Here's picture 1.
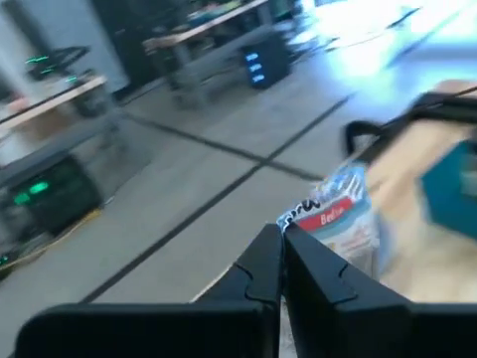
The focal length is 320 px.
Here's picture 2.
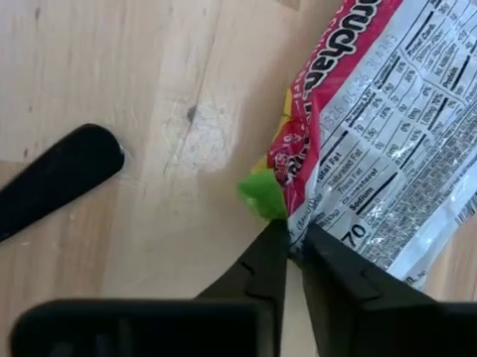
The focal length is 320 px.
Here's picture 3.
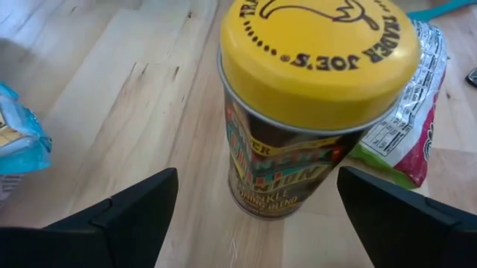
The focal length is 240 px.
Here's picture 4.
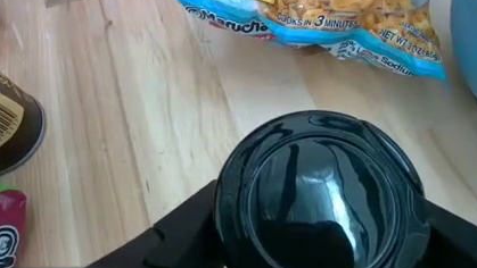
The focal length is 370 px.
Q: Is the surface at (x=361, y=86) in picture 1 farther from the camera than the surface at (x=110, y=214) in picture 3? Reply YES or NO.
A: YES
